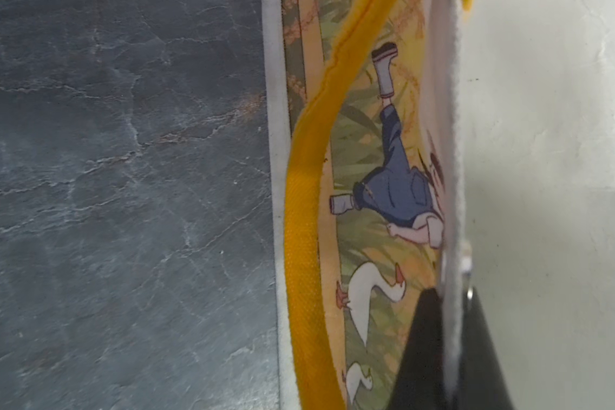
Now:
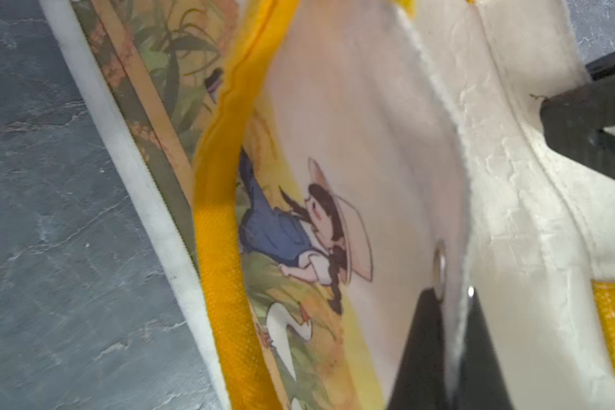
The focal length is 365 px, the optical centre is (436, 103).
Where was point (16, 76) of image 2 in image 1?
[170, 91]
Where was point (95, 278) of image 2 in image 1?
[227, 283]
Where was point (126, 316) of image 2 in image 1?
[252, 322]
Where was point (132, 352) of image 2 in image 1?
[255, 357]
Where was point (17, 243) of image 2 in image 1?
[167, 246]
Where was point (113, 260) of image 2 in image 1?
[242, 268]
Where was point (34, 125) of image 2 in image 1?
[183, 137]
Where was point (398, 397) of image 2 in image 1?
on the gripper
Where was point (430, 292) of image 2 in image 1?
on the gripper
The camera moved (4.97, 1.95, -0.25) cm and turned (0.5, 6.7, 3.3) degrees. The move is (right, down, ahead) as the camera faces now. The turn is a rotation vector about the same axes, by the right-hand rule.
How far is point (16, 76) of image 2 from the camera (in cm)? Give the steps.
Match in image 1: (170, 91)
Lens distortion: small
Without the rotation = (170, 91) rotated by (-0.5, -6.7, -3.3) degrees = (98, 111)
Disparity in x = 98 - 16 = 82 px
Pixels from centre = 98 - 436 = -338 px
Depth = (focal length × move right - pixels from centre × move ahead) / disparity = (365 × 4.97 - (-338) × (-0.25)) / 82 = (1814.05 - 84.5) / 82 = 1729.55 / 82 = 21.1 cm
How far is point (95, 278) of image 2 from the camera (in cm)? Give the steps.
Match in image 1: (227, 283)
Lens distortion: small, but non-square pixels can throw off triangulation
Depth by eye ≈ 21.0 cm
